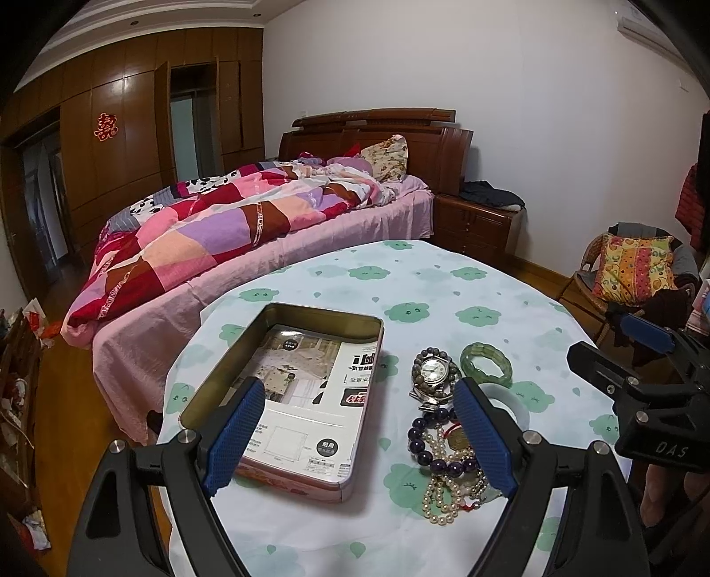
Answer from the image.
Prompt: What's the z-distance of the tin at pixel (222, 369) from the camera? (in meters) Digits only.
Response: 0.247

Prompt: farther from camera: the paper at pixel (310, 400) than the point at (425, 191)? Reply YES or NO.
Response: NO

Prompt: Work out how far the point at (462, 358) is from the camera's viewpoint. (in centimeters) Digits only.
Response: 29.9

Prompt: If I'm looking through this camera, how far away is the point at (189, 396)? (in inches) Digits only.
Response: 9.9

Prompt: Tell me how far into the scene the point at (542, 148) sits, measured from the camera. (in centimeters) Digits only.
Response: 126.2

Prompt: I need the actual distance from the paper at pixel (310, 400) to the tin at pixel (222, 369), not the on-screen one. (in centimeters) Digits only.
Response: 9.7

